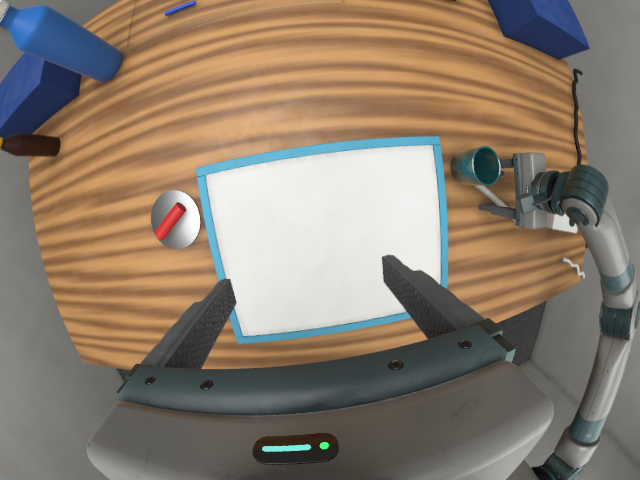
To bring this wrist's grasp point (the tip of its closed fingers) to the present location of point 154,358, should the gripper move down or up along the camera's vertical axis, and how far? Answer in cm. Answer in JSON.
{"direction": "down", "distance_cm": 2.2}

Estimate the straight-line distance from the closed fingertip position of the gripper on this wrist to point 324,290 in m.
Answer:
0.29

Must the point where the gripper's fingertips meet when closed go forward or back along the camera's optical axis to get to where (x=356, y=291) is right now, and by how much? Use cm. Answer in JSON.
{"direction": "forward", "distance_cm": 28.5}

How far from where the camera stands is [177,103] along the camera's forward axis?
39.6cm

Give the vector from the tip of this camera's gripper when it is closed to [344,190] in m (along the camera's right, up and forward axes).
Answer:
(0.056, 0.125, 0.242)

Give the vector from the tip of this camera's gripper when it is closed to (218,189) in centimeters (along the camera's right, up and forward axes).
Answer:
(-17.9, 12.9, 22.8)

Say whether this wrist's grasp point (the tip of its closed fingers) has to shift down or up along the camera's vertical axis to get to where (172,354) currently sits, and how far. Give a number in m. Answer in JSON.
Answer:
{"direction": "down", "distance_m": 0.021}

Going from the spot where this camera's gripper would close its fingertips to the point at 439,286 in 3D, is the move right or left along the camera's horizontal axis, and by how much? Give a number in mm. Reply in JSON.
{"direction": "right", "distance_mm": 79}

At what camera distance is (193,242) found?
0.46 metres

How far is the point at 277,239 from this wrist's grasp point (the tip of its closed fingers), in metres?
0.27

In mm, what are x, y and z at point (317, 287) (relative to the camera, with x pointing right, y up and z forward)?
(-5, -94, 484)

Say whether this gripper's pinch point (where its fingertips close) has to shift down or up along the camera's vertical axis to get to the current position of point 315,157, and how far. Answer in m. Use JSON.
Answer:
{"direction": "up", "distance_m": 0.183}

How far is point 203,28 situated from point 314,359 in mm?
794

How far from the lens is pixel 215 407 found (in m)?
0.05

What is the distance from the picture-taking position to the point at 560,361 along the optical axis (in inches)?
46.08

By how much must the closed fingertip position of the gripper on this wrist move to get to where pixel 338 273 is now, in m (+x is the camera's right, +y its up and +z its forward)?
(0.047, -0.031, 0.275)

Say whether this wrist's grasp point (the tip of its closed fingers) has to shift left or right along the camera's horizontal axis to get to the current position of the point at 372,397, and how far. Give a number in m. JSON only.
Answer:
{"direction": "right", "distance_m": 0.024}

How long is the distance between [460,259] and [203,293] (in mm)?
571

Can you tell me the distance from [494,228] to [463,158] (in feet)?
0.69

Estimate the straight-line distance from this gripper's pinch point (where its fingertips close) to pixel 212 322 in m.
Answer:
0.09
